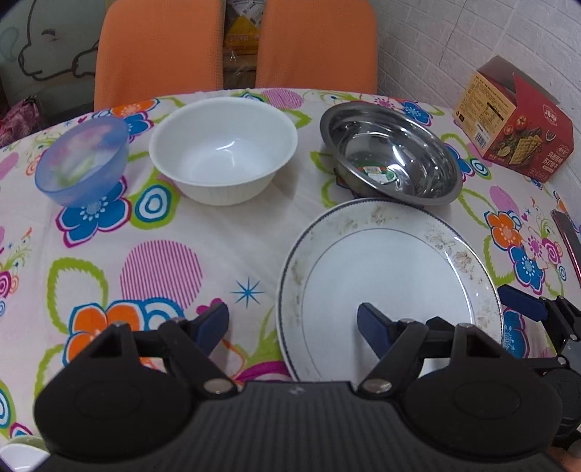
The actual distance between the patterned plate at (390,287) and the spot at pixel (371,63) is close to 30.5 inches.
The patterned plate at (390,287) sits 7.7 inches from the camera.
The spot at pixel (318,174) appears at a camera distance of 9.7 inches.
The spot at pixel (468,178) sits 11.9 inches from the camera.
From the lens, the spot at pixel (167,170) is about 6.9 inches away.
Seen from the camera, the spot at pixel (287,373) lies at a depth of 6.0 inches.
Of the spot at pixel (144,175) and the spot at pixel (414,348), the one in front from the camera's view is the spot at pixel (414,348).
